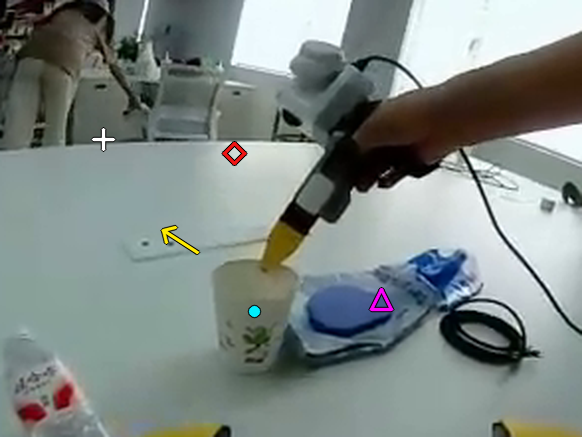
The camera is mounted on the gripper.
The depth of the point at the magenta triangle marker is 0.47 m.
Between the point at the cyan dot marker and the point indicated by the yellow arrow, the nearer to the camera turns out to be the point at the cyan dot marker.
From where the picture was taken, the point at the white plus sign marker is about 3.00 m away.
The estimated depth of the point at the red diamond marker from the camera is 1.09 m.
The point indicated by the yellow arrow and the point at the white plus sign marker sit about 2.81 m from each other.
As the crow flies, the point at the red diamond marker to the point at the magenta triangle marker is 0.71 m.
